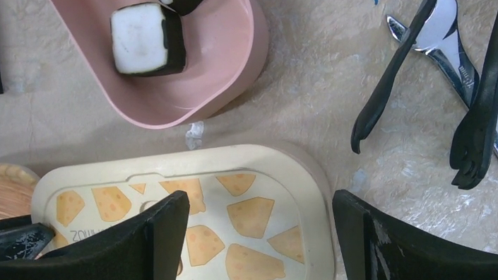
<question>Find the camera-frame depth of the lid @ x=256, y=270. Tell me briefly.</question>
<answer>I'd say 16.4cm.</answer>
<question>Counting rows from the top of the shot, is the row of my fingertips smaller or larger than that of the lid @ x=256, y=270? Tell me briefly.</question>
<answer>The row number is smaller for the fingertips.</answer>
